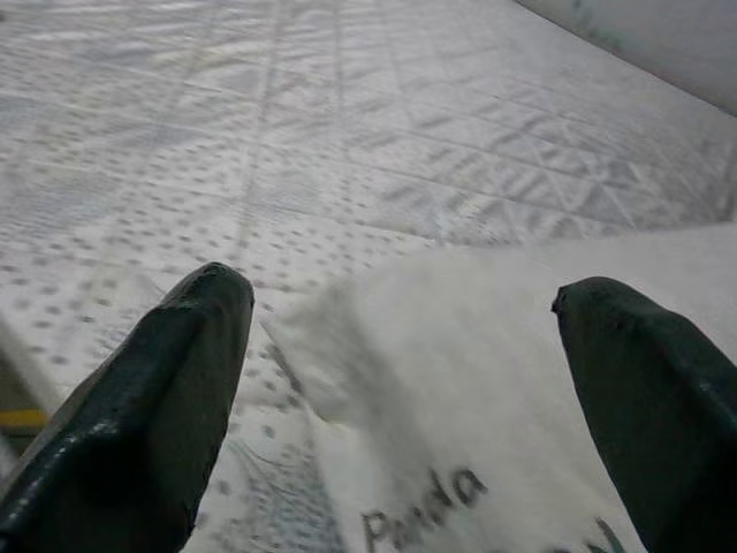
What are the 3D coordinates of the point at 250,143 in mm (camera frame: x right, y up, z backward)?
(-129, 140, -500)

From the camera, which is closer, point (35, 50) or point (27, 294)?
point (27, 294)

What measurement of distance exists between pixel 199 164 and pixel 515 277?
1.075 ft

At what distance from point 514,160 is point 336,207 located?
0.294 metres

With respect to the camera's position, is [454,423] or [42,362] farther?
[42,362]

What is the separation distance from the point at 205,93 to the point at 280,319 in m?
0.337

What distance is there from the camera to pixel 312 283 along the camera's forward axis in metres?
0.390

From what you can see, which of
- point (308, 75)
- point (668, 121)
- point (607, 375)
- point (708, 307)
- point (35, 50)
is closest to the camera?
point (607, 375)

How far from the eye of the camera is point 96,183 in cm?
40.5

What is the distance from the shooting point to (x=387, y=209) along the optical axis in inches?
19.05

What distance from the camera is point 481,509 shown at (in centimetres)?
20.1

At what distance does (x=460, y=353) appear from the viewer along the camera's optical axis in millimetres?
247

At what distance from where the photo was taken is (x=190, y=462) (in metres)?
0.071

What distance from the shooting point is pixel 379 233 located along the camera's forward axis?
0.455m

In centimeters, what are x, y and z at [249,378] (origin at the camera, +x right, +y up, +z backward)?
(-8.2, -7.1, -31.8)

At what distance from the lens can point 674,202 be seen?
0.680 m

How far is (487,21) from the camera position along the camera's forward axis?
1037 millimetres

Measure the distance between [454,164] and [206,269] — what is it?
522 mm

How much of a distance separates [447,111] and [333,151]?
9.20 inches

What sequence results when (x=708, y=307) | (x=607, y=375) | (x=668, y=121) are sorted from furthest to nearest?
(x=668, y=121) → (x=708, y=307) → (x=607, y=375)

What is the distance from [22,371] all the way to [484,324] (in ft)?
0.915

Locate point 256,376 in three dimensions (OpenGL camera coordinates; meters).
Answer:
(-0.078, -0.070, -0.320)

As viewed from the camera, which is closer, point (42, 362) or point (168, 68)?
point (42, 362)
